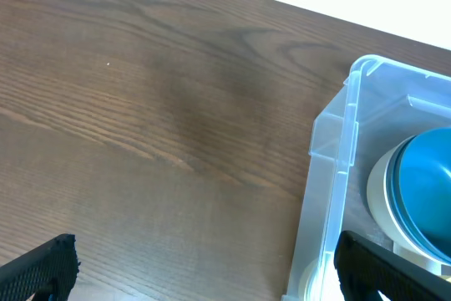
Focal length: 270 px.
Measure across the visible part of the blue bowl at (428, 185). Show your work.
True span ≈ 14.5 cm
Opposite edges: (427, 131), (427, 252)
Span in pixels = 252 - 131 = 121 px
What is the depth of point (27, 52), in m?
0.429
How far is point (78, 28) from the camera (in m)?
0.450
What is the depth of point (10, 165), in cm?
37.8
